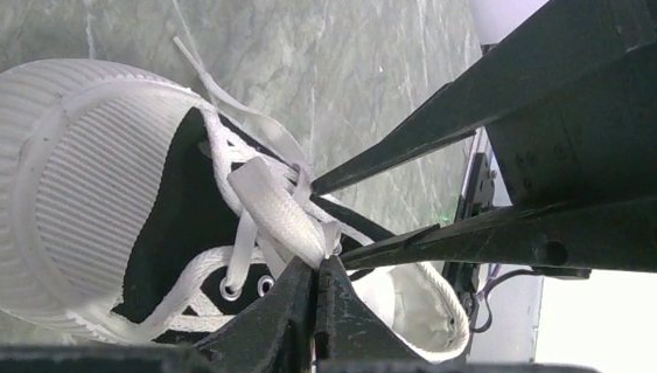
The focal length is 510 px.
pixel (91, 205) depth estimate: 13.9 centimeters
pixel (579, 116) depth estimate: 14.2 centimeters
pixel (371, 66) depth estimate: 37.9 centimeters
